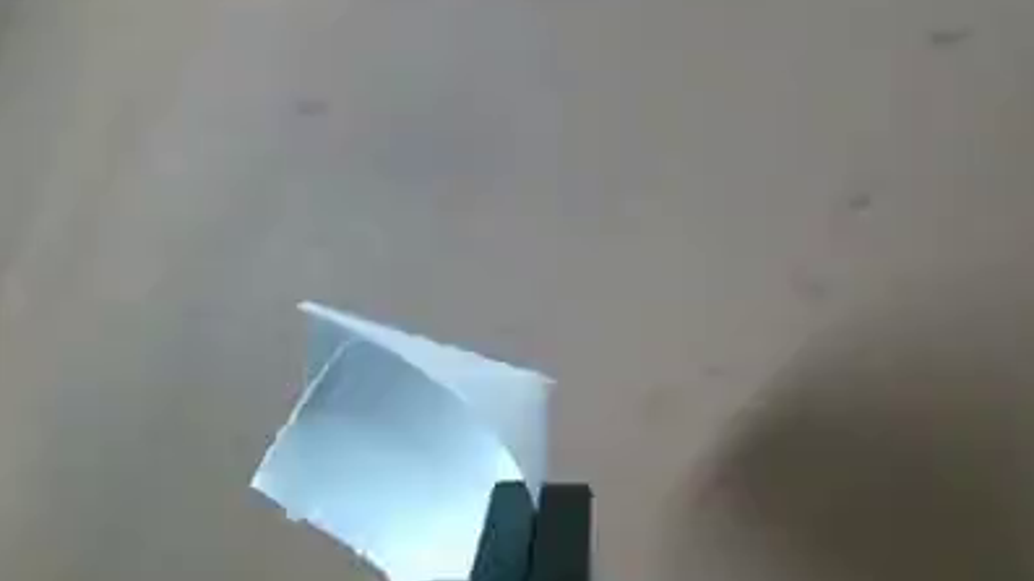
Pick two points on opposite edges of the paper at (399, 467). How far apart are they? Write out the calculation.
Physical span ≈ 4.0 cm
Edge pixels: (371, 561), (438, 344)
Apparent span = √((438 - 371)² + (561 - 344)²) = 227 px
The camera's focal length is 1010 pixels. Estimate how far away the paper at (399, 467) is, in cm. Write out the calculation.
Distance from the camera = focal length · physical span / apparent span = 1010 · 4.0 / 227 = 17.8 cm
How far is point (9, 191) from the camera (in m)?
0.34
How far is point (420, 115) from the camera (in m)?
0.26
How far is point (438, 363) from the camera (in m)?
0.18
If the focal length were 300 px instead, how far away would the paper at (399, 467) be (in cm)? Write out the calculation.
Distance from the camera = focal length · physical span / apparent span = 300 · 4.0 / 227 = 5.3 cm
